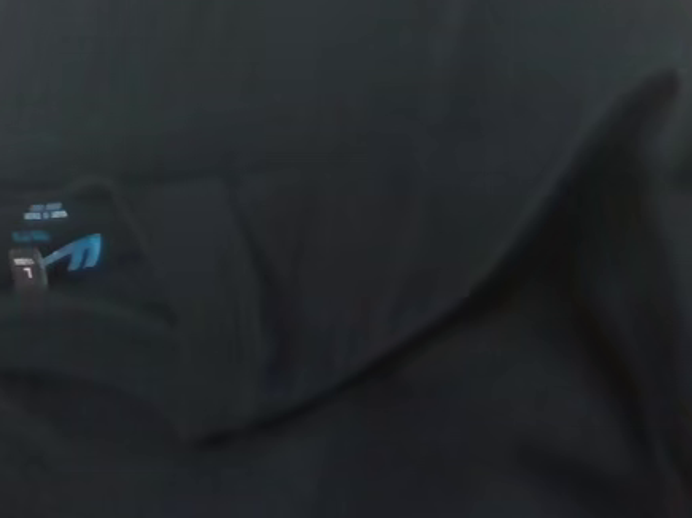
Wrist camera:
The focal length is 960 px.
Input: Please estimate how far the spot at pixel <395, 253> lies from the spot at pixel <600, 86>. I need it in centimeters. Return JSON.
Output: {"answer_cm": 7.3}
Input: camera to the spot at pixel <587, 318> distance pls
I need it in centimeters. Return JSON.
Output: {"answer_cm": 23.9}
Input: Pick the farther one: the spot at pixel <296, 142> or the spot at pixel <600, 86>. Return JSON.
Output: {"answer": "spot at pixel <296, 142>"}
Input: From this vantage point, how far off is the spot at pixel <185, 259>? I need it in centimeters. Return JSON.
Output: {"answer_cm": 31.7}
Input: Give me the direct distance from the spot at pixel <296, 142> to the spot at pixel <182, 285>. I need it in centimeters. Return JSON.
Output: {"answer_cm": 5.9}
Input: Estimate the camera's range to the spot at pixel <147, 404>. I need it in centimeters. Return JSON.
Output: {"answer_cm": 30.0}
